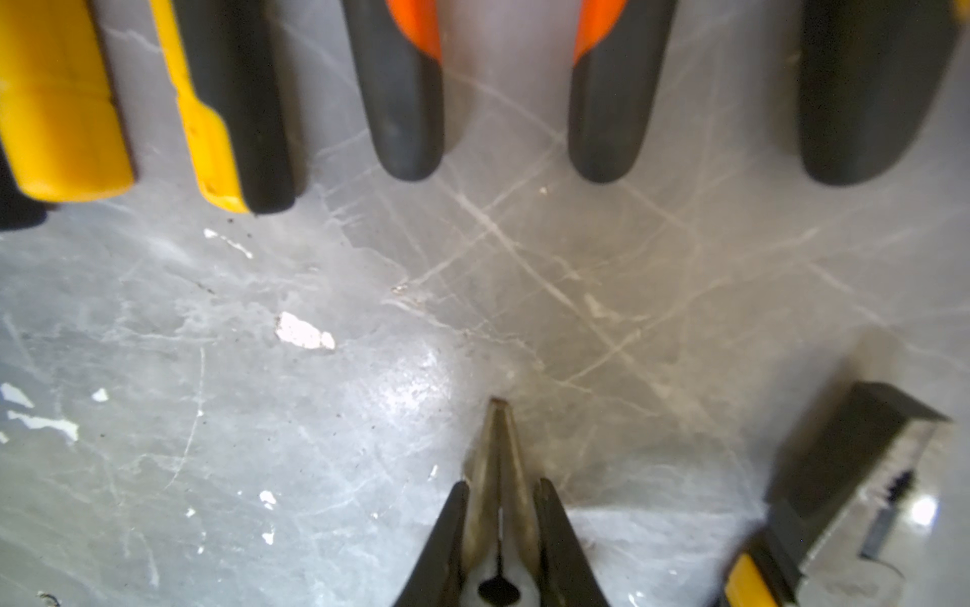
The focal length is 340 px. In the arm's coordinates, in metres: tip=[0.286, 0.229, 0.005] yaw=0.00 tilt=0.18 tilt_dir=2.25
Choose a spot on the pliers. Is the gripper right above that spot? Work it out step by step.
Pliers: at (523, 545)
Going straight down, the gripper lands at: (496, 500)
Gap right in the image ≈ 0.008 m
Gap up in the image ≈ 0.013 m, ignoring height (the point only appears below the landing spot because of the viewpoint)
Image right, in the arm's axes = (cos(yaw), sin(yaw)) = (cos(0.00), sin(0.00)) = (1.000, 0.000)
Image up, in the arm's axes = (-sin(yaw), cos(yaw)) = (0.000, 1.000)
Move = gap right · image right + gap up · image up = 0.008 · (1.000, 0.000) + 0.013 · (0.000, 1.000) = (0.008, 0.013) m
Goal = tip + move = (0.286, 0.229) + (0.008, 0.013) = (0.294, 0.242) m
Length of the move = √(0.008² + 0.013²) = 0.015 m
Lined up (within 0.02 m)? 0.015 < 0.02, so yes
